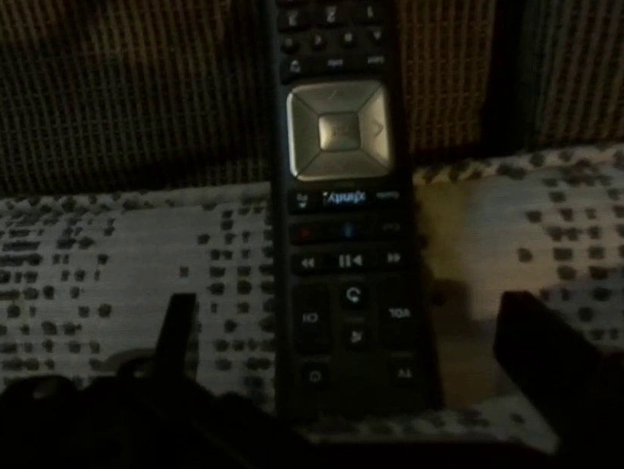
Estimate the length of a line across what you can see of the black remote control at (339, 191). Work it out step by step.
Physical size ≈ 4.3 cm
Opposite edges: (274, 195), (412, 187)
Apparent size = √((412 − 274)² + (195 − 187)²) = 138 px
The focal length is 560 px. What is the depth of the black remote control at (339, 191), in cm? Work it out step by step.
Distance from the camera = focal length × physical size ÷ apparent size = 560 × 4.3 ÷ 138 = 17.4 cm
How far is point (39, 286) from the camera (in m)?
0.208
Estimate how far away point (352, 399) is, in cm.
15.9
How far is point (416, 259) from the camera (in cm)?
16.7
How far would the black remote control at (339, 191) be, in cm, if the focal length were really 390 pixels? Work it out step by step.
Distance from the camera = focal length × physical size ÷ apparent size = 390 × 4.3 ÷ 138 = 12.2 cm
